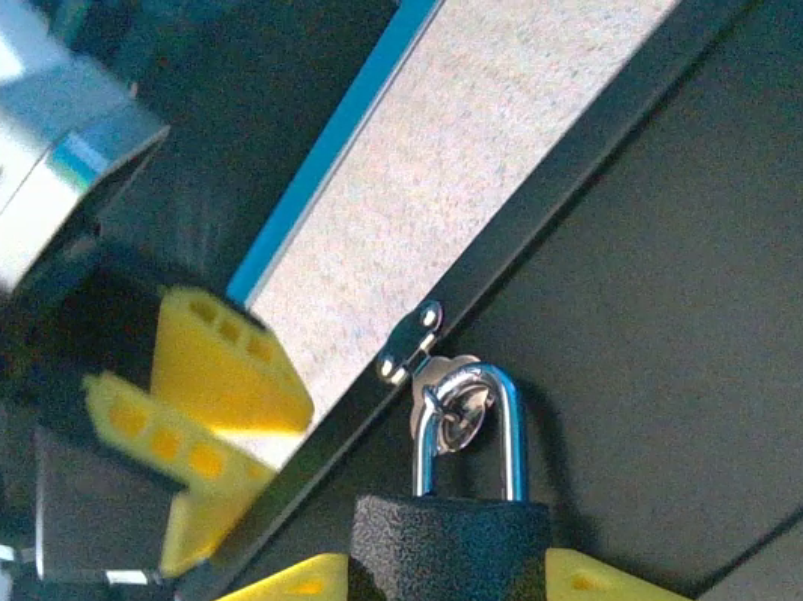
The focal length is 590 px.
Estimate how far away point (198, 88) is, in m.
0.582
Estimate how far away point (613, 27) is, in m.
0.379
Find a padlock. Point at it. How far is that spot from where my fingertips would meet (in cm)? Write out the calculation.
Where the fingertips would meet: at (449, 586), depth ≈ 9.3 cm
Padlock: at (446, 573), depth ≈ 8.2 cm
Forward = object depth − fingertip depth = 8.2 − 9.3 = -1.1 cm
Right of the fingertips ≈ -0.1 cm
Down from the fingertips ≈ -0.6 cm
Straight-line distance = √(forward² + right² + down²) = √((-1.1)² + (-0.1)² + (-0.6)²) = 1.3 cm
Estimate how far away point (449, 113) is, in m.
0.477
